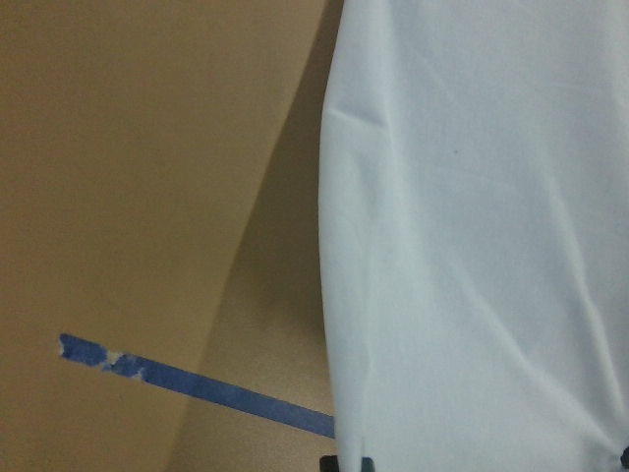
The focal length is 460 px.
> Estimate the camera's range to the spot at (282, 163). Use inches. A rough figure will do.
Estimated at 8 inches.
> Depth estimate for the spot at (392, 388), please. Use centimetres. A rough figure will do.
Looks like 21 centimetres.
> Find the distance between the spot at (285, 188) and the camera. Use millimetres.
It's about 202 millimetres away.
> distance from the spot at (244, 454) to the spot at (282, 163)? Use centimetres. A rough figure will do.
They're about 13 centimetres apart.
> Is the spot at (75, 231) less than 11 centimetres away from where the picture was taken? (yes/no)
No
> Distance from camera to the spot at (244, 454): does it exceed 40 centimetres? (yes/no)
No
